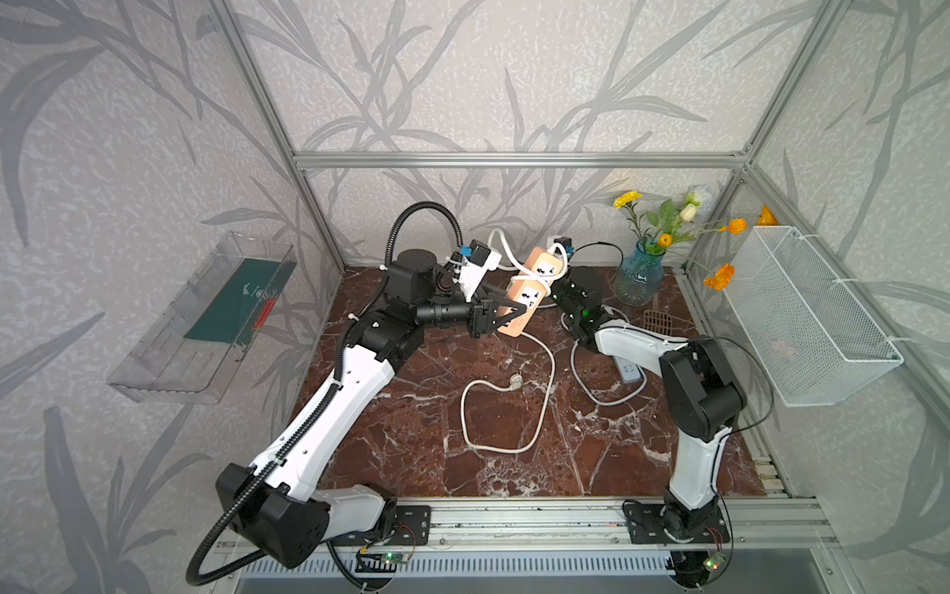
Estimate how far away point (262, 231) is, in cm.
87.9
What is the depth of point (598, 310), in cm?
76.1
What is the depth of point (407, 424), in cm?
89.2
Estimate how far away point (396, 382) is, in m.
0.963
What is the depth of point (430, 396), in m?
0.936
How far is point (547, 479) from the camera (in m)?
0.811
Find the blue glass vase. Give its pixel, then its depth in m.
(639, 276), 1.048 m
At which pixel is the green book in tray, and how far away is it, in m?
(236, 311), 0.686 m
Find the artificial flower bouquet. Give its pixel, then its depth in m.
(658, 232), 1.018 m
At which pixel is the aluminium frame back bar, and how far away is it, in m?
(716, 161), 0.962 m
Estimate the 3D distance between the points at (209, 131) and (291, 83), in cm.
22.1
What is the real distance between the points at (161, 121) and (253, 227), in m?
0.267
